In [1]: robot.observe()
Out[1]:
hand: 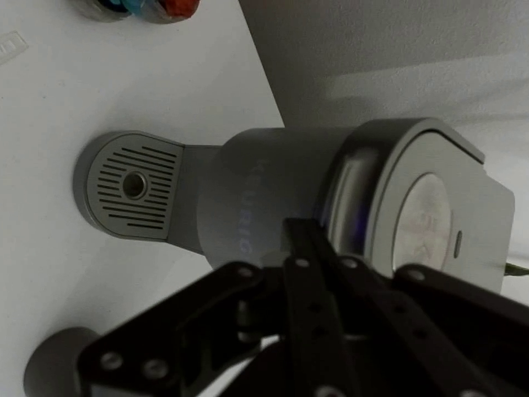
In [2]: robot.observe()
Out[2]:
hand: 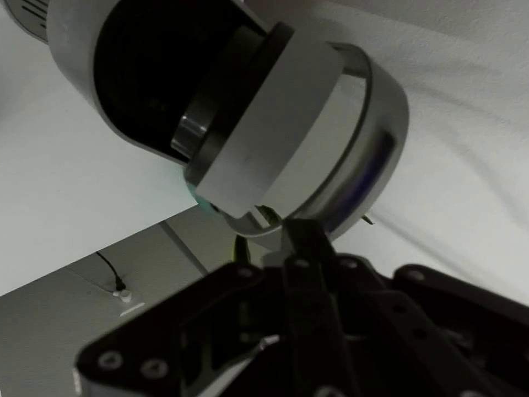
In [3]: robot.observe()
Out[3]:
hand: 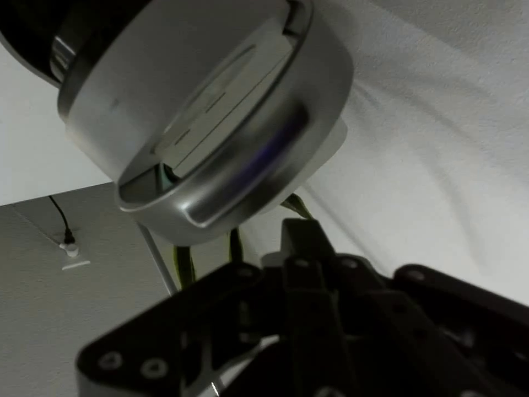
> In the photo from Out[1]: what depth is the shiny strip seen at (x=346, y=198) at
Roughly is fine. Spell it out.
Twenty centimetres.
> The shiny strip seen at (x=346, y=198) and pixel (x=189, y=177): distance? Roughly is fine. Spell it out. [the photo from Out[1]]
Twenty-eight centimetres.
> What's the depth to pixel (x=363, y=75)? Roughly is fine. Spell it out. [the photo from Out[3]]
Sixty-nine centimetres.
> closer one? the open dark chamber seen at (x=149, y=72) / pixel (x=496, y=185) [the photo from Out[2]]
The open dark chamber seen at (x=149, y=72).
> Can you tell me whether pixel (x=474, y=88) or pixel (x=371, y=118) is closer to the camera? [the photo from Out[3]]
Pixel (x=474, y=88).
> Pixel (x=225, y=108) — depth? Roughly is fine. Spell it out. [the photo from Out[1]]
Fifty-three centimetres.
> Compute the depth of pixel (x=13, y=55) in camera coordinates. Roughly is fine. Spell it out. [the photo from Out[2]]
Forty-three centimetres.
